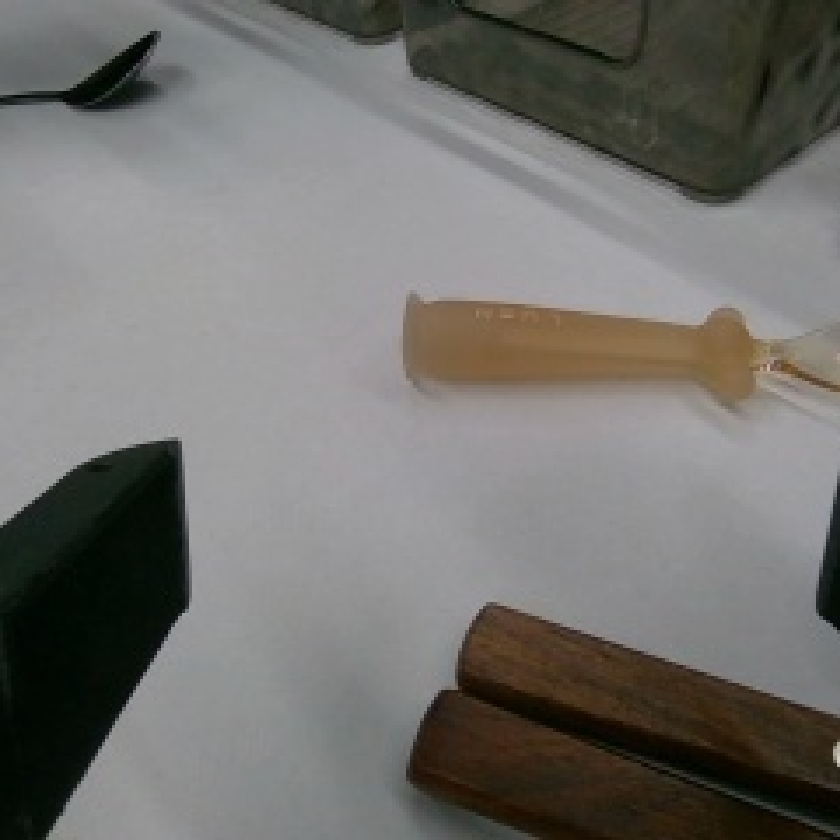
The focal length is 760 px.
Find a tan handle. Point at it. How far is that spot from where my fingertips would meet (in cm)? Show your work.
Where the fingertips would meet: at (486, 464), depth ≈ 11.2 cm
Tan handle: at (470, 341), depth ≈ 17.4 cm
Ahead = object depth − fingertip depth = 17.4 − 11.2 = 6.2 cm
Right of the fingertips ≈ 0.1 cm
Down from the fingertips ≈ -2.5 cm
Total distance = √(ahead² + right² + down²) = √(6.2² + 0.1² + (-2.5)²) = 6.7 cm
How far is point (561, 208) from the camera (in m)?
0.227
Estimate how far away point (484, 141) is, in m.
0.258
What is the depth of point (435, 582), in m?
0.149
